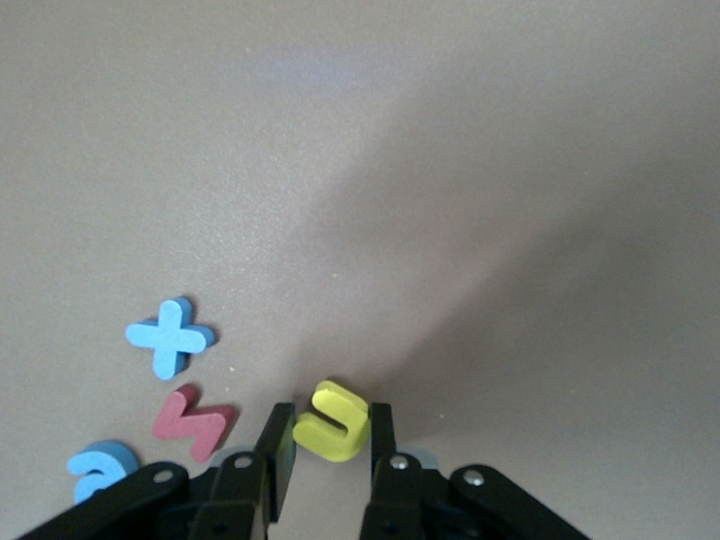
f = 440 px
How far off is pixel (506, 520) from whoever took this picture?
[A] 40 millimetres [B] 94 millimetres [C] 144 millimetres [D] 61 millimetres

B

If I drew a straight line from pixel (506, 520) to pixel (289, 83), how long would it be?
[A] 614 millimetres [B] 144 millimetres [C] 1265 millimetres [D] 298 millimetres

B

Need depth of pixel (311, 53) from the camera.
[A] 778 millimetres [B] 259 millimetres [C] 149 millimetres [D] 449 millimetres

C

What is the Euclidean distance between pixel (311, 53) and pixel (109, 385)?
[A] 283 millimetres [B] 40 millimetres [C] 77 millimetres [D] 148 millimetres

D

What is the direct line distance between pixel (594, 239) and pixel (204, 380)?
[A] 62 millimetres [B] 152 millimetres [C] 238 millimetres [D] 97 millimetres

B

